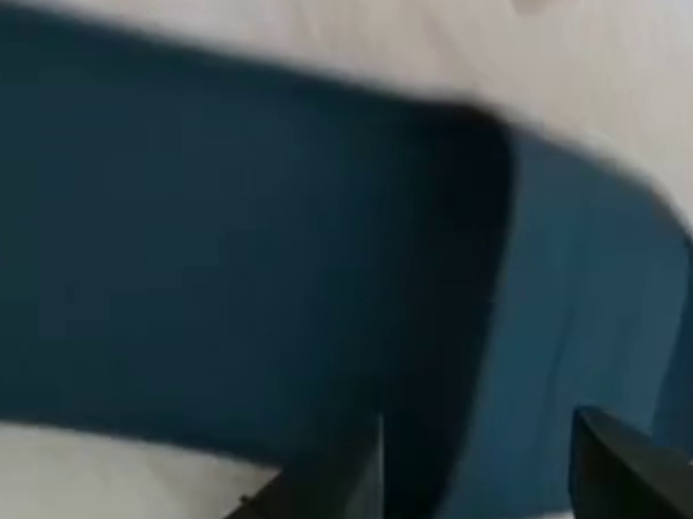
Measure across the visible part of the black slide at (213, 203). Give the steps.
Actual size ~ 8.9 cm
Edge pixels: (159, 439), (246, 61)
Size in the image = sqrt((246 - 159)**2 + (439 - 61)**2) = 388 px
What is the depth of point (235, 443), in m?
0.177
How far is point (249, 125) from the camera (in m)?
0.164
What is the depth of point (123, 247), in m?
0.158
